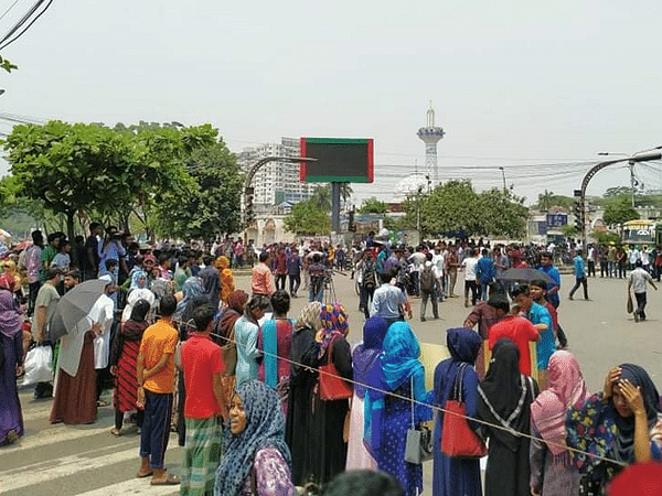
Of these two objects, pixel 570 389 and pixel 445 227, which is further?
pixel 445 227

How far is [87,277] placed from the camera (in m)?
12.1

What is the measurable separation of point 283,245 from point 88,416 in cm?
1919

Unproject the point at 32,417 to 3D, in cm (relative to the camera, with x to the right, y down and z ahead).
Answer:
(-364, 207, 855)

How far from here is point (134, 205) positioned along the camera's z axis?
12.4m

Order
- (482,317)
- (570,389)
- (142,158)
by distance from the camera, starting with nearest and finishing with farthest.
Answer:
(570,389), (482,317), (142,158)

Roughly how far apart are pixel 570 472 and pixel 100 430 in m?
5.69

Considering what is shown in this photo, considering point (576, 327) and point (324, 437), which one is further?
point (576, 327)

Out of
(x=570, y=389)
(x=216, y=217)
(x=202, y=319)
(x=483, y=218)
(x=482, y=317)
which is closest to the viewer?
(x=570, y=389)

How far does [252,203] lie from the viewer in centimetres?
2862

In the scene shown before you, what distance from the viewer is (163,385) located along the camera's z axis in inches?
246

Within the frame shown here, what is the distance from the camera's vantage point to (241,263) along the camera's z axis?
39905mm

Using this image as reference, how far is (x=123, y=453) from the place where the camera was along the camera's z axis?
23.3 feet

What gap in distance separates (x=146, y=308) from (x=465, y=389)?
3946 millimetres

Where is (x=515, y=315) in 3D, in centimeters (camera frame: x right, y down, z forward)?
(215, 79, 786)

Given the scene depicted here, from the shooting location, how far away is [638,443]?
347cm

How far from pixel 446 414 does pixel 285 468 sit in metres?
1.28

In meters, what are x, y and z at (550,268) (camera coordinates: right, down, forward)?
(3.99, 0.37, 12.28)

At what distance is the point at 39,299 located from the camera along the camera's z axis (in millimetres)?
8310

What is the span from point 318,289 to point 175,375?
11.8 metres

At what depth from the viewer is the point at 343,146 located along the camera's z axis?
5261cm

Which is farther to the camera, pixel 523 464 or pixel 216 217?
pixel 216 217

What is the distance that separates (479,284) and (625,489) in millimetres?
17448
